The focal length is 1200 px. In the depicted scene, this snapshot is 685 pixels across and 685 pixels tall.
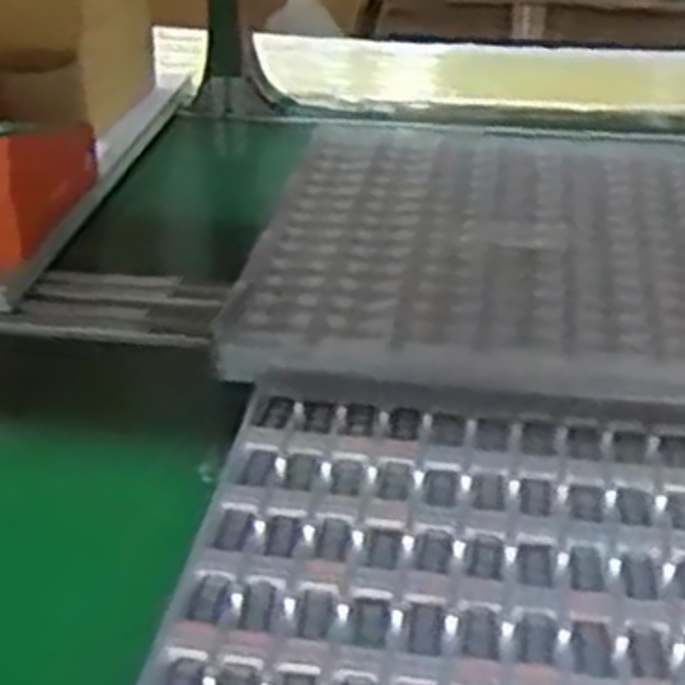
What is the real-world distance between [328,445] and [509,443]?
0.110 metres

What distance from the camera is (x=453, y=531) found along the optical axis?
26.49 inches

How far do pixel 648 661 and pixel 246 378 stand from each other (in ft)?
1.097

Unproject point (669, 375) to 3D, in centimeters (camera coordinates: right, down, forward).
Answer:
(20.7, 2.0, 76.5)

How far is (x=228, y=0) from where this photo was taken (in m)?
1.265

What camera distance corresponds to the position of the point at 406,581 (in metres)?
0.643

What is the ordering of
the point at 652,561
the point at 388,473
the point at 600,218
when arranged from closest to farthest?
the point at 652,561 < the point at 388,473 < the point at 600,218

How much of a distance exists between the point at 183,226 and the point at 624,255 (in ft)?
1.713

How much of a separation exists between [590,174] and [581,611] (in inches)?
19.67

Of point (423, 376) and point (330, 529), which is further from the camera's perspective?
point (423, 376)

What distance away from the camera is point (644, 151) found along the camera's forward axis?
1047mm

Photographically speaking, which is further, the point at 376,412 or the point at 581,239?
the point at 581,239

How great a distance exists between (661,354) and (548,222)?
196 mm

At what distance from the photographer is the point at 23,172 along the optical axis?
1.000m

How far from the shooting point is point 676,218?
3.067 ft

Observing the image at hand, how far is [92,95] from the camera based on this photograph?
3.859ft

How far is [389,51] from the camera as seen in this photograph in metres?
1.701

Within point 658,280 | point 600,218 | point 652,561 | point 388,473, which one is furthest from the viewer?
point 600,218

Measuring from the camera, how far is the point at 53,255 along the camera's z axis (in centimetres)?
107.5

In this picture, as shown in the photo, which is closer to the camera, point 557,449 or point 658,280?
point 557,449

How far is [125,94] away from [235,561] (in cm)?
76.0

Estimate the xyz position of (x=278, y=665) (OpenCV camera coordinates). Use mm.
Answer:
(-31, 155, 591)

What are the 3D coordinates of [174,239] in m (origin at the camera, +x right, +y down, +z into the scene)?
(-0.175, -0.107, 1.242)
